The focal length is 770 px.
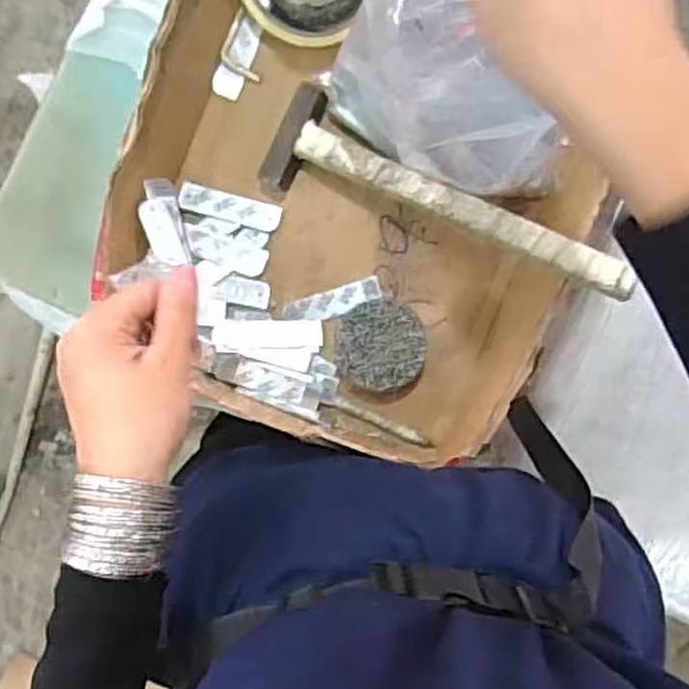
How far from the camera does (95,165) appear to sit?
515 mm

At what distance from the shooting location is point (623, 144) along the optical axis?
269 mm

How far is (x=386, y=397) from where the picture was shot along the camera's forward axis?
1.667 feet

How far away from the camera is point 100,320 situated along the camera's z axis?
0.36 meters

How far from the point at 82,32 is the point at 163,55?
0.08 metres

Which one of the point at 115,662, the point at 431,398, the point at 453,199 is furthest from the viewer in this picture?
the point at 431,398

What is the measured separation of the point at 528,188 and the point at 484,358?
111 mm

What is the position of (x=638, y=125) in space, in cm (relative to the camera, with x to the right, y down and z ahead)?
(10.0, -7.4, 26.5)

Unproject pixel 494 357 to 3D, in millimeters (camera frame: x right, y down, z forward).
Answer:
(95, 9, 489)

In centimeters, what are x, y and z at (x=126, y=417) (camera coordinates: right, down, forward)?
(-9.8, 3.3, 35.2)

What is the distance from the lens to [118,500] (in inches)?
13.86

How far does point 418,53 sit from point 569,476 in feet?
0.87

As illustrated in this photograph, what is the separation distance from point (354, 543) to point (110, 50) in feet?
1.14

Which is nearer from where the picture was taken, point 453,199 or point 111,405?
point 111,405

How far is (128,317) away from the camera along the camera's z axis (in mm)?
367

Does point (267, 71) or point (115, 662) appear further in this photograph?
point (267, 71)

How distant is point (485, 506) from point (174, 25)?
0.33 m

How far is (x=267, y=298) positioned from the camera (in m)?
0.50

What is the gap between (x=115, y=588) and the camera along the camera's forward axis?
34.9cm

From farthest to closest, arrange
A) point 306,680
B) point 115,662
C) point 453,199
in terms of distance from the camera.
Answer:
point 453,199 > point 115,662 > point 306,680

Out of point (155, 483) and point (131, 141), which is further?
point (131, 141)

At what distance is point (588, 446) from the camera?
2.204 ft

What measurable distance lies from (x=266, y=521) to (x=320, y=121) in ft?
0.83
